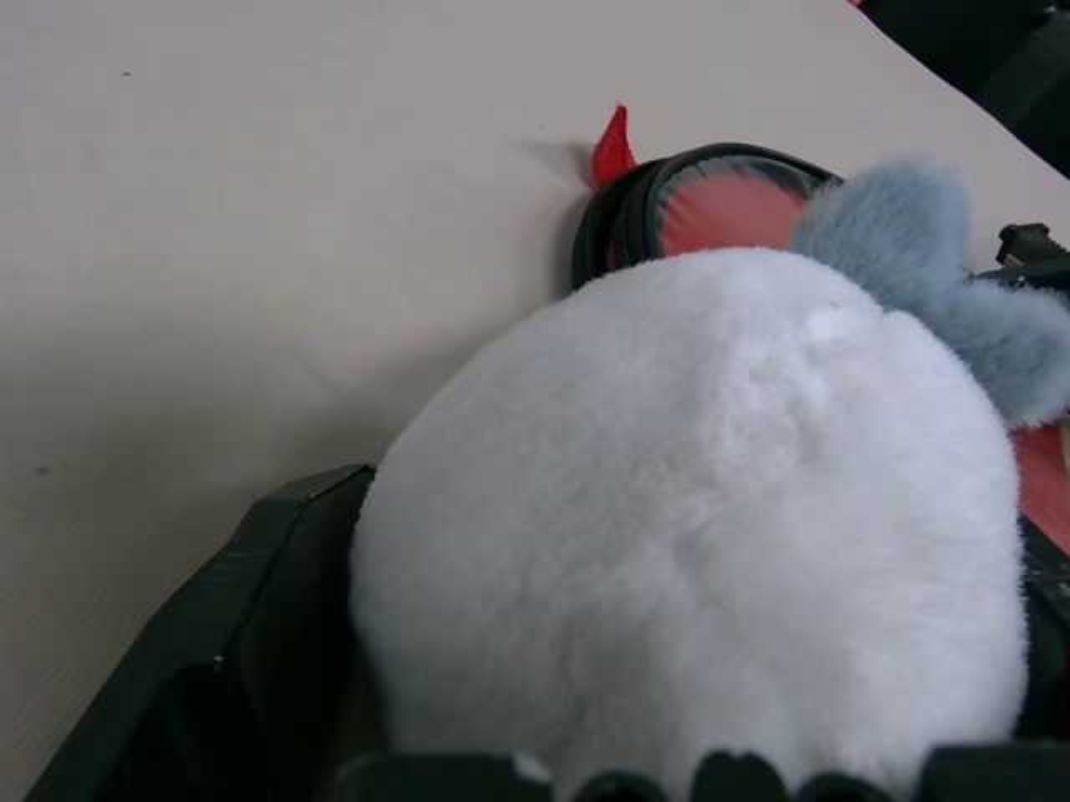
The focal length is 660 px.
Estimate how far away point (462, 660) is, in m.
0.06
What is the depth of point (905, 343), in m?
0.07
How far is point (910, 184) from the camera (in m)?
0.09
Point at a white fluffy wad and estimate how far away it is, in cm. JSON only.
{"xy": [703, 535], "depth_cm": 5.7}
